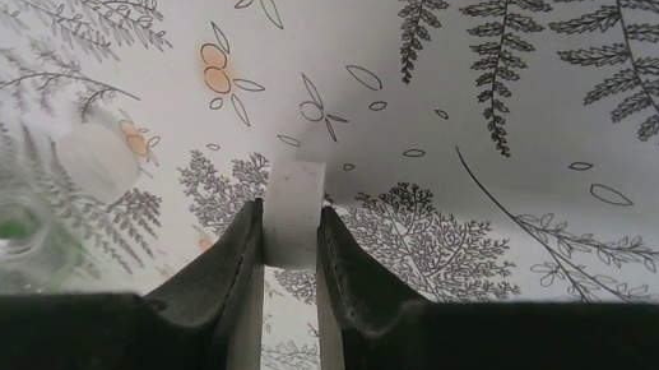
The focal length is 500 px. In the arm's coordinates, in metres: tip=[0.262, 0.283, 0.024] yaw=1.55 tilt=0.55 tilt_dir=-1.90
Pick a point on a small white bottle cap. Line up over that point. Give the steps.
Small white bottle cap: pixel (296, 213)
Spot straight below the gripper: (311, 190)
Offset right in the picture ≈ 0.006 m, after correcting for the viewing angle (in raw pixels, the point is left of the landing spot)
Offset up in the picture ≈ 0.012 m, after correcting for the viewing angle (in raw pixels, the point is below the landing spot)
Picture right, in the arm's axes = (cos(yaw), sin(yaw)) = (cos(1.55), sin(1.55)) = (0.021, 1.000)
Picture up, in the arm's axes = (-sin(yaw), cos(yaw)) = (-1.000, 0.021)
Move = offset right · picture right + offset up · picture up = 0.006 · (0.021, 1.000) + 0.012 · (-1.000, 0.021) = (-0.012, 0.006) m
New position = tip + move = (0.262, 0.283) + (-0.012, 0.006) = (0.250, 0.289) m
Distance to move = √((-0.012)² + 0.006²) = 0.013 m
Already lined up (within 0.02 m)? 0.013 < 0.02, so yes
